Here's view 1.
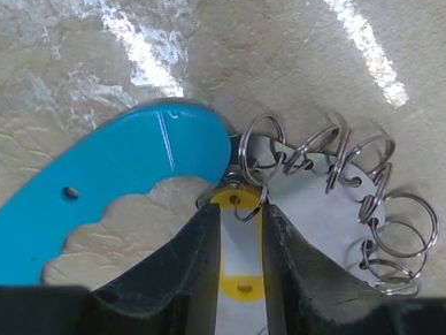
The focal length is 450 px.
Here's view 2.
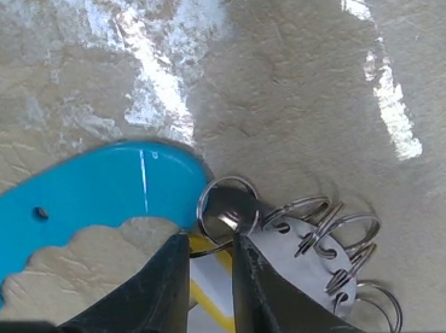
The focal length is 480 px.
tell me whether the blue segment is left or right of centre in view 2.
left
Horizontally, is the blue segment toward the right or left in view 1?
left
